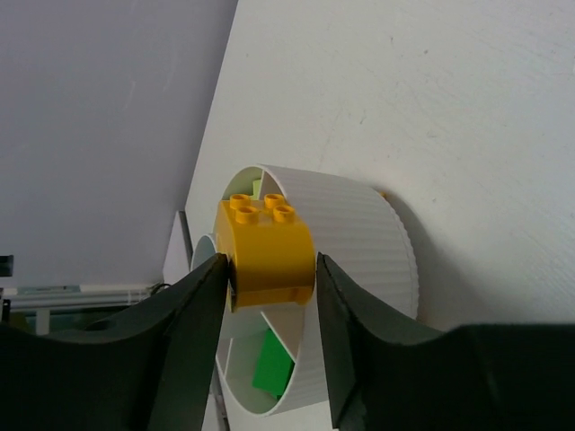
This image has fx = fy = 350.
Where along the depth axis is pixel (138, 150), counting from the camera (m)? About 0.703 meters from the camera.
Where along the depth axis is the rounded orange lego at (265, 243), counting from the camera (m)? About 0.140 meters from the camera.
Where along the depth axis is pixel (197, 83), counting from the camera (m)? About 0.649 meters from the camera.
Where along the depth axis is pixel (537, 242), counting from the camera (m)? About 0.159 meters from the camera.
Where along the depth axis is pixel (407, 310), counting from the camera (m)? About 0.194 meters from the camera.
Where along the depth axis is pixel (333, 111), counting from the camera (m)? About 0.304 meters from the camera.
